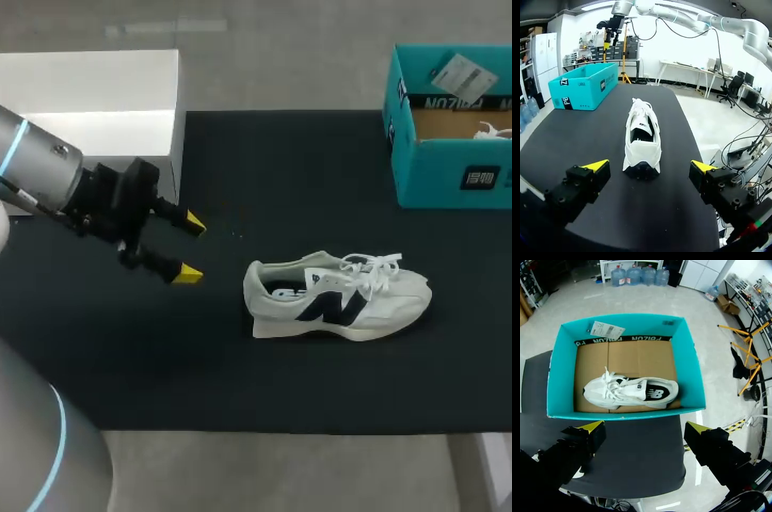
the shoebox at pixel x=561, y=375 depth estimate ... 27.0 cm
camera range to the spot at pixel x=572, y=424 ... 33.6 cm
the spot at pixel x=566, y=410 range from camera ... 28.3 cm
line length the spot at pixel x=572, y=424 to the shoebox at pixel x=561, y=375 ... 19.0 cm
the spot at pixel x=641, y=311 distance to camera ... 140.4 cm
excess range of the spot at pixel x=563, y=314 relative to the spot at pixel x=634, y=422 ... 91.5 cm
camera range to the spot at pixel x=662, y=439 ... 36.5 cm
